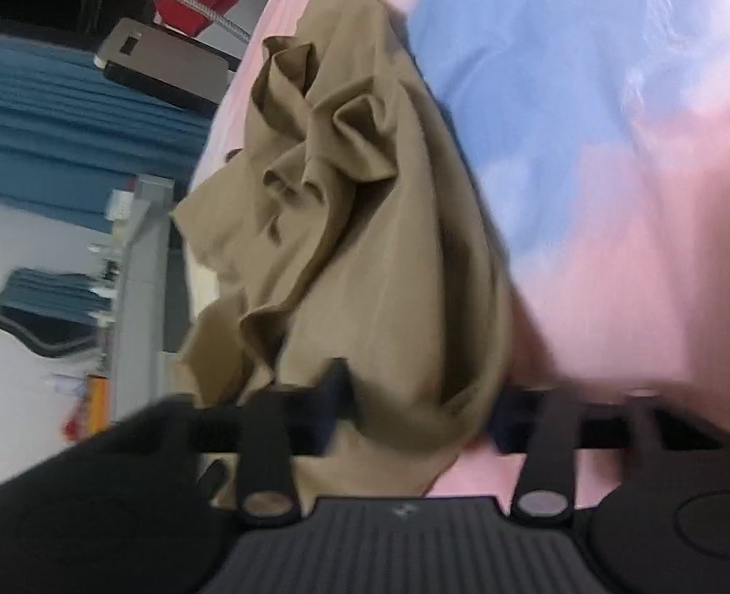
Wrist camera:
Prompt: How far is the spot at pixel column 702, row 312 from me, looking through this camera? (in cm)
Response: about 9.8 centimetres

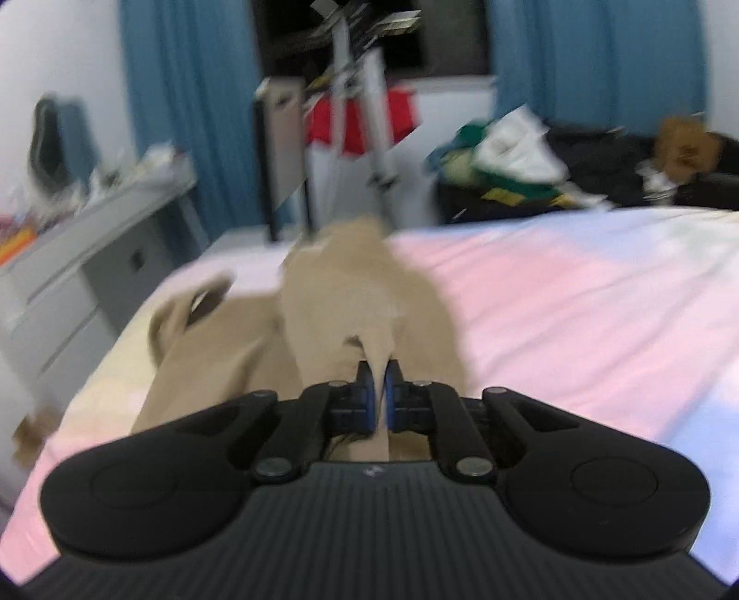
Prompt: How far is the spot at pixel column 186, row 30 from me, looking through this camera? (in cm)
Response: about 114.9 centimetres

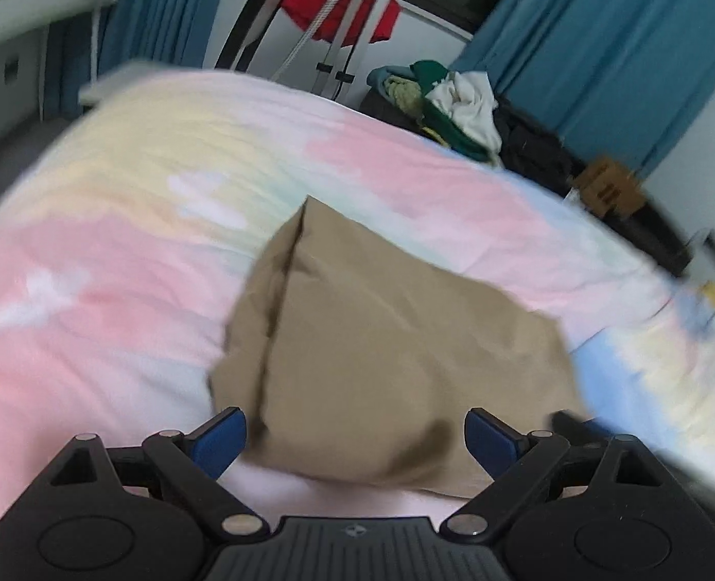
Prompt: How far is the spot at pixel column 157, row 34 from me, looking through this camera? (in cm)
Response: about 121.6 centimetres

